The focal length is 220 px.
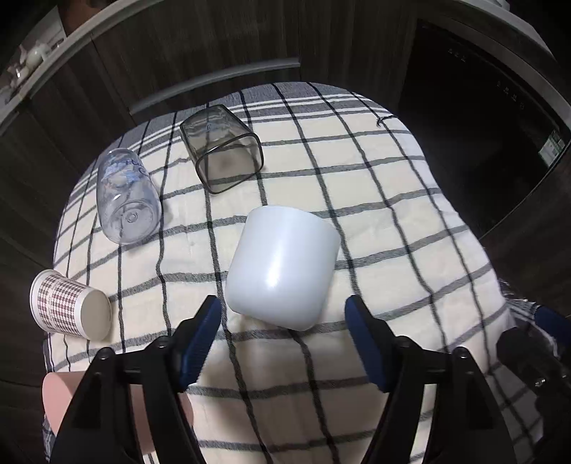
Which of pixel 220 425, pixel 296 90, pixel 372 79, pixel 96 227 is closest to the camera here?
pixel 220 425

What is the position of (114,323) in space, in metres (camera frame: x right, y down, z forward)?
(-0.170, 0.082, 0.163)

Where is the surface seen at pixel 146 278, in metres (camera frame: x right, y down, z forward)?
(-0.132, 0.036, 0.182)

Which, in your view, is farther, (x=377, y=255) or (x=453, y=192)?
(x=453, y=192)

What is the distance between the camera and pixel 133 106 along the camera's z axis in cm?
49.6

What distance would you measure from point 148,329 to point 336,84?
0.847 m

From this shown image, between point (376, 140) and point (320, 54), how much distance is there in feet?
1.770

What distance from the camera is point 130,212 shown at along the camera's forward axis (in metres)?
0.165

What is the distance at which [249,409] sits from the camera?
0.128 metres

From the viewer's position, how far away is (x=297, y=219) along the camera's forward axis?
0.122 metres

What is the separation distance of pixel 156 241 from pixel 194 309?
0.287 ft

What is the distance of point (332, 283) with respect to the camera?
0.557 feet

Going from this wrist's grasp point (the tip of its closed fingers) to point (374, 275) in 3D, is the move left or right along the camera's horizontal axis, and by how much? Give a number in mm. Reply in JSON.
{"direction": "right", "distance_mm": 76}

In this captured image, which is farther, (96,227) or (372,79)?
(372,79)

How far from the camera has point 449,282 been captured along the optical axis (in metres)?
0.157

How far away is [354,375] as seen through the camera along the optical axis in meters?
0.136

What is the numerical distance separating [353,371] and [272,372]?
61 millimetres

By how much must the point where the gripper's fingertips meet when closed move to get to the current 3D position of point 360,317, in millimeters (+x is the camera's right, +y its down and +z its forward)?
(35, -1, -41)

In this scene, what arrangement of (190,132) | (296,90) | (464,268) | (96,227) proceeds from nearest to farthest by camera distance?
(464,268) < (190,132) < (96,227) < (296,90)

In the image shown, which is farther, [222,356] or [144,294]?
[144,294]

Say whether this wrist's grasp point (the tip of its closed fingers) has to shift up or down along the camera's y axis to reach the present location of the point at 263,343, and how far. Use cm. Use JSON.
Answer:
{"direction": "down", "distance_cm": 4.1}

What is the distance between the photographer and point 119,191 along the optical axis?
155mm

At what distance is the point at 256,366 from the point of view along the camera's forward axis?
0.145 m

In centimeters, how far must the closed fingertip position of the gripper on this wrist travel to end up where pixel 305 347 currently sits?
5.0

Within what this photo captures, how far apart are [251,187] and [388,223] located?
140mm

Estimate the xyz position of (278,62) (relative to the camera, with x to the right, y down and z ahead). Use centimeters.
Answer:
(-1.5, -55.9, 51.6)

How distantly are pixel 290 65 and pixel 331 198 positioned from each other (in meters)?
0.610
